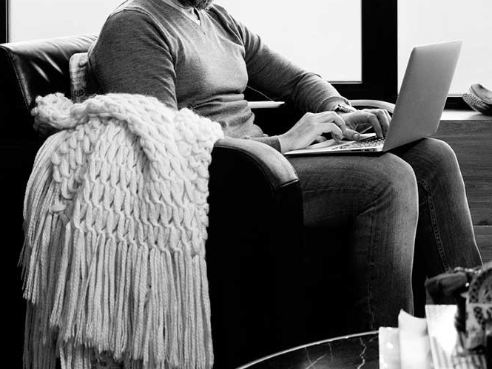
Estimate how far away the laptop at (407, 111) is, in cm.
391.4
